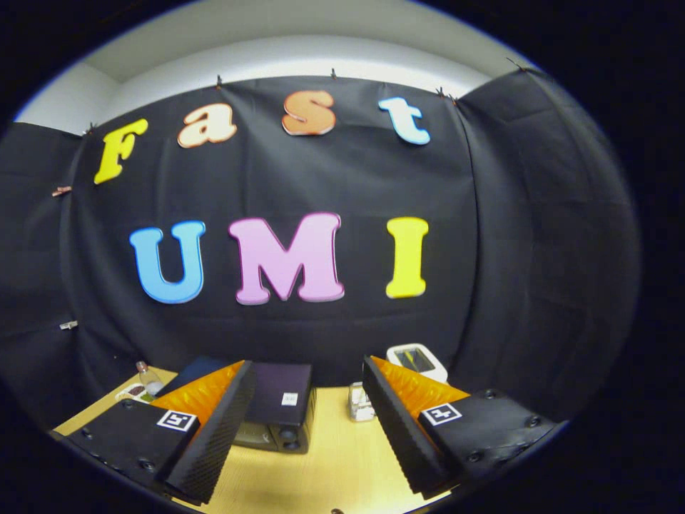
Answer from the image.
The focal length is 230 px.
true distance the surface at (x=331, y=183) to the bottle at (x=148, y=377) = 85.0 cm
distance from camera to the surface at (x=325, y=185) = 63.5 cm
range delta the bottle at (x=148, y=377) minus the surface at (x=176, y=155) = -18.4 cm
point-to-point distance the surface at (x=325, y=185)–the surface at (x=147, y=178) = 65.2 cm
